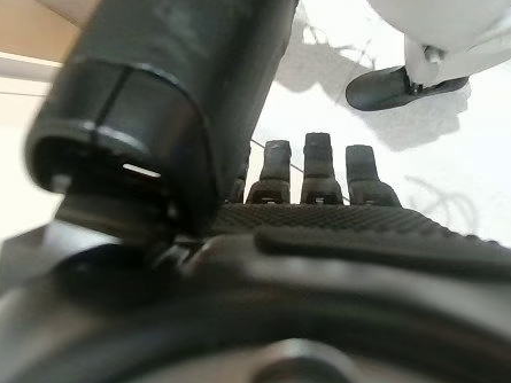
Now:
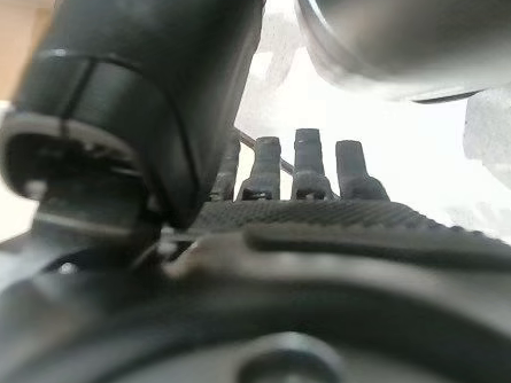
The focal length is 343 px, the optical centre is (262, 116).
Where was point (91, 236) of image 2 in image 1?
moved
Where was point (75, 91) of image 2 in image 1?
on the gripper
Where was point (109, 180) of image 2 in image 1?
on the gripper
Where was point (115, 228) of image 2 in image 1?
moved
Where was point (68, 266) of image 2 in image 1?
moved
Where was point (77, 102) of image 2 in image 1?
on the gripper
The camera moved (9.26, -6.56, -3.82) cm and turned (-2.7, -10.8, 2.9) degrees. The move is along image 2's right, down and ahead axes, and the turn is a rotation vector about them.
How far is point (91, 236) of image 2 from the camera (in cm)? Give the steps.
In image 1: it moved, so can't triangulate
Estimated depth ≈ 5.2 cm
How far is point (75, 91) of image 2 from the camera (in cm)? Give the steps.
In image 1: it moves with the camera, so can't triangulate
Estimated depth ≈ 4.8 cm
